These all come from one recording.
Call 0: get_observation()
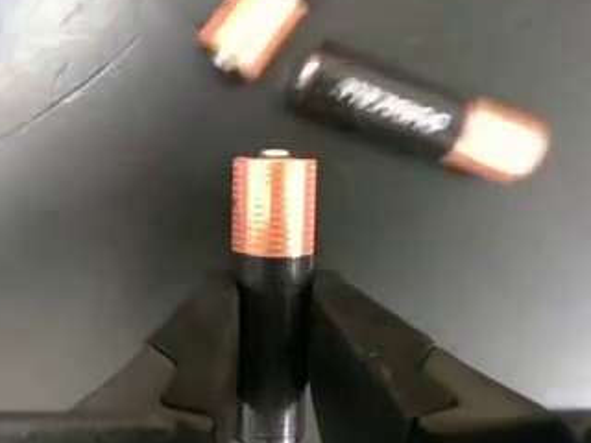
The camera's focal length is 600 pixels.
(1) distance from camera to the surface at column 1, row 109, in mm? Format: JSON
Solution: {"estimate_mm": 118}
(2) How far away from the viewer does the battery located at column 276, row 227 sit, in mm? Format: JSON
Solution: {"estimate_mm": 98}
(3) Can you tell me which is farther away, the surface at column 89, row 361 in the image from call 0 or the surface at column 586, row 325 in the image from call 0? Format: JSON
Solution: {"estimate": "surface at column 586, row 325 in the image from call 0"}
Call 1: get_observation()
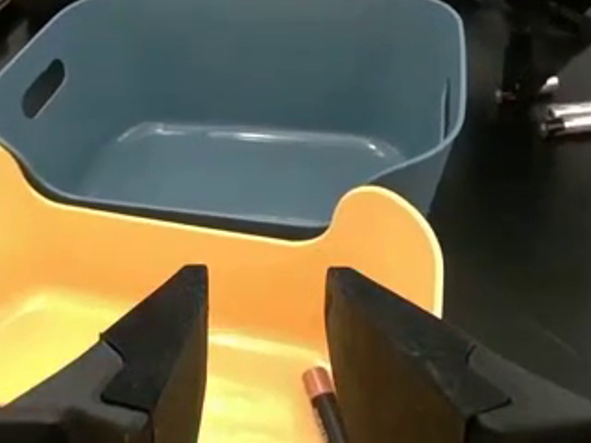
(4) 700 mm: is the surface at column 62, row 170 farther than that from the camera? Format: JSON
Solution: {"estimate": false}
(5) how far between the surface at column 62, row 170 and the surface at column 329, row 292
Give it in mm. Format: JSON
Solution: {"estimate_mm": 390}
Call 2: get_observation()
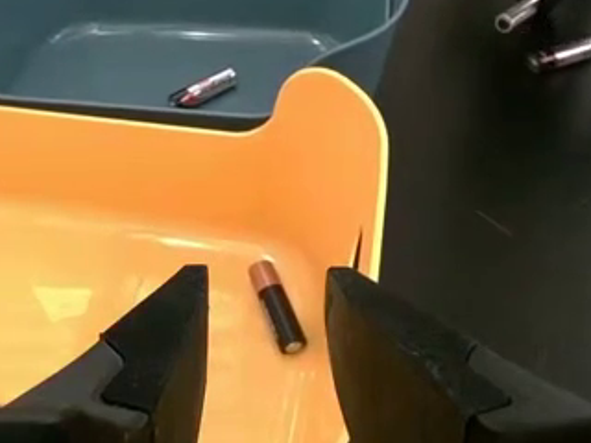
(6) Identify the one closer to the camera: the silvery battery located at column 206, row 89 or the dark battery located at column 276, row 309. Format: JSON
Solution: {"estimate": "dark battery"}
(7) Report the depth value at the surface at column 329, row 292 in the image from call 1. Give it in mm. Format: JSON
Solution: {"estimate_mm": 105}
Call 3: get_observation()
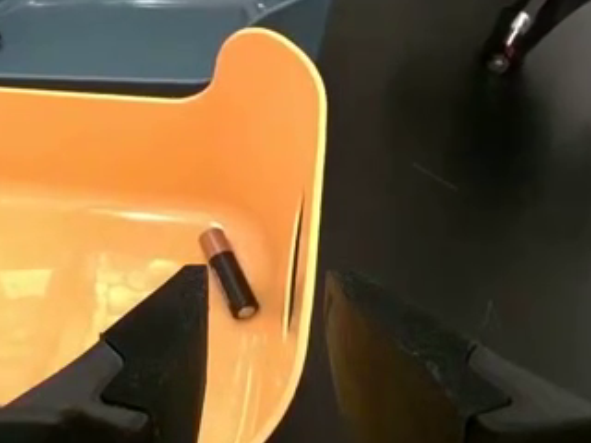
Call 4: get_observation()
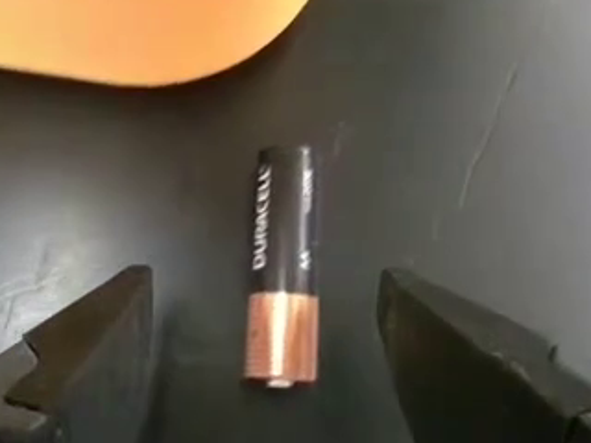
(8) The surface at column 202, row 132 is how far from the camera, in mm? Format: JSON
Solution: {"estimate_mm": 147}
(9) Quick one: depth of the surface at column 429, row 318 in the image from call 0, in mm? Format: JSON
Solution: {"estimate_mm": 150}
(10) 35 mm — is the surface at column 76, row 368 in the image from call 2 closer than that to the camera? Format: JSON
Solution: {"estimate": false}
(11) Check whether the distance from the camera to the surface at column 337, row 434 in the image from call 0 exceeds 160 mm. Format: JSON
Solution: {"estimate": false}
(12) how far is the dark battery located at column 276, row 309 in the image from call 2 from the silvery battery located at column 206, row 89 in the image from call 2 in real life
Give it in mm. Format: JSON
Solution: {"estimate_mm": 208}
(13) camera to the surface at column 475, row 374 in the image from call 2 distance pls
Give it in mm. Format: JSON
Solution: {"estimate_mm": 71}
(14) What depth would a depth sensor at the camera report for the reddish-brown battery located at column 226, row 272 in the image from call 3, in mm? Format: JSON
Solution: {"estimate_mm": 297}
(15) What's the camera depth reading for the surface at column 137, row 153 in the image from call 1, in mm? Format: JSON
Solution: {"estimate_mm": 519}
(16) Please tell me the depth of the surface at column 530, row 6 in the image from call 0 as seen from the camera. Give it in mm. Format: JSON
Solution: {"estimate_mm": 141}
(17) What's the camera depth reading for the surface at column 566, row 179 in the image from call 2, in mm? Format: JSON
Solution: {"estimate_mm": 404}
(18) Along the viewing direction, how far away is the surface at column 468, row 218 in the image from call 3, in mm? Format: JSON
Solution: {"estimate_mm": 360}
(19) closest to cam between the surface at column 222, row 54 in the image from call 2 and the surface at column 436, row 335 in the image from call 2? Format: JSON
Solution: {"estimate": "surface at column 436, row 335 in the image from call 2"}
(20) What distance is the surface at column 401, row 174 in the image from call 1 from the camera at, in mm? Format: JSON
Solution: {"estimate_mm": 293}
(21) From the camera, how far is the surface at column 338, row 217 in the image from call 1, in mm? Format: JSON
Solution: {"estimate_mm": 294}
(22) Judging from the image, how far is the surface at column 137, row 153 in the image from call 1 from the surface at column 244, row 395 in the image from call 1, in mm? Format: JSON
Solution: {"estimate_mm": 269}
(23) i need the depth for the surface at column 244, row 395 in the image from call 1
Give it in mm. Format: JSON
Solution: {"estimate_mm": 332}
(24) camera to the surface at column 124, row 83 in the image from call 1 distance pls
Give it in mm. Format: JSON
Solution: {"estimate_mm": 522}
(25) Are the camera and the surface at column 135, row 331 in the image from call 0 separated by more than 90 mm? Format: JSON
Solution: {"estimate": true}
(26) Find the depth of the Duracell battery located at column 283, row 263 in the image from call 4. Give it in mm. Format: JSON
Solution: {"estimate_mm": 134}
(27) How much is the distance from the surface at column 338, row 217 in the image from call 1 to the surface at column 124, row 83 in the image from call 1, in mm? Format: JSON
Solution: {"estimate_mm": 312}
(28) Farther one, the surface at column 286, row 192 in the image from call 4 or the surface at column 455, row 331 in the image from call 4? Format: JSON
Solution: {"estimate": "surface at column 286, row 192 in the image from call 4"}
